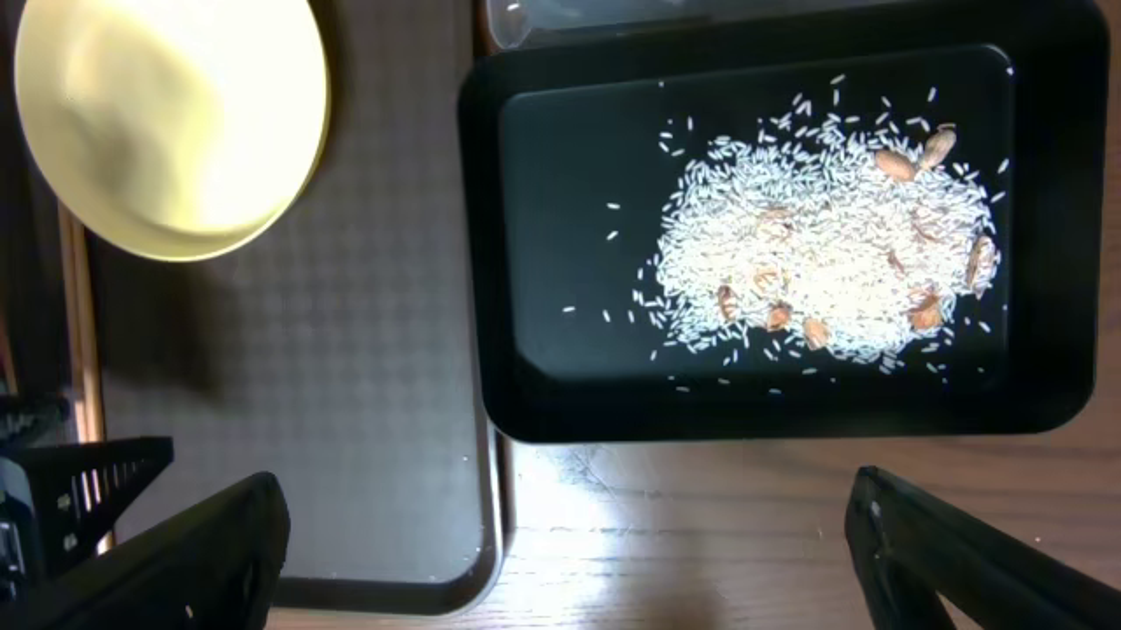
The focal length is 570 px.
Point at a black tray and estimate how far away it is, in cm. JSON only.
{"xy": [566, 107], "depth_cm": 29.4}
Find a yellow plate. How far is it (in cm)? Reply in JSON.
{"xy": [172, 86], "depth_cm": 31.8}
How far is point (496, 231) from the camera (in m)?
0.305
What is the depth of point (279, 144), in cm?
31.3
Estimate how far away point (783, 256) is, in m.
0.286
